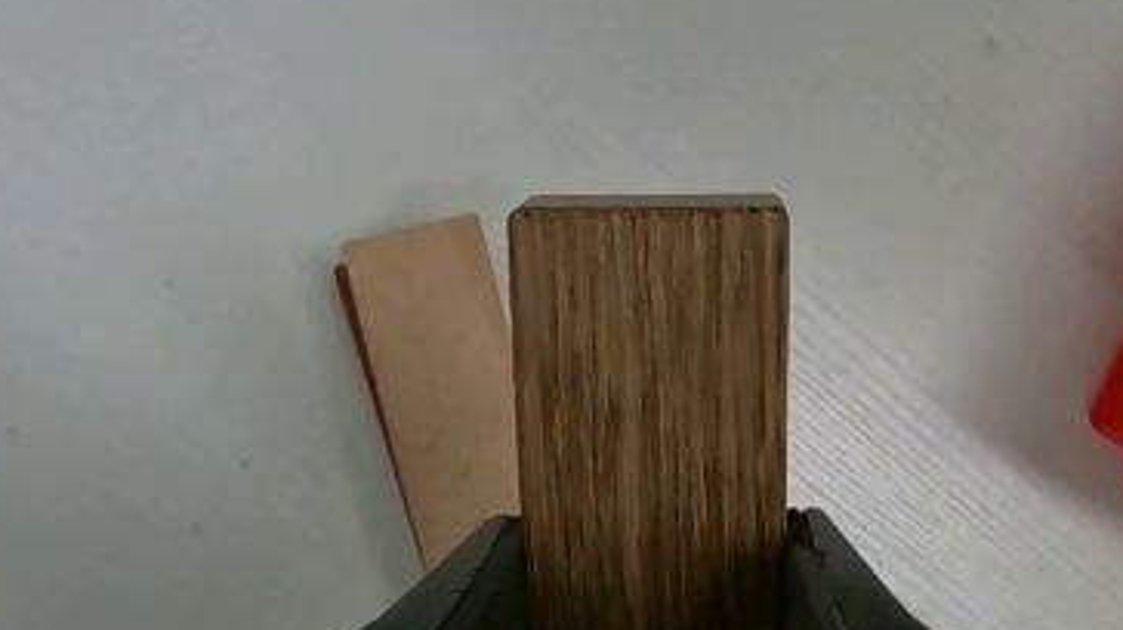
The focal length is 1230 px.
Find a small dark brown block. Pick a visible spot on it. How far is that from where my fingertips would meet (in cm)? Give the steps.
Where the fingertips would meet: at (660, 540), depth ≈ 14.9 cm
Small dark brown block: at (646, 298), depth ≈ 13.1 cm
Forward = object depth - fingertip depth = 13.1 - 14.9 = -1.8 cm
Right of the fingertips ≈ -0.1 cm
Down from the fingertips ≈ -2.8 cm
Straight-line distance = sqrt(forward^2 + right^2 + down^2) = sqrt((-1.8)^2 + (-0.1)^2 + (-2.8)^2) = 3.3 cm
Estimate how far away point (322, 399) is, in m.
0.28
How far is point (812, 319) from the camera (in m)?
0.31
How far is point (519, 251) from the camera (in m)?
0.13
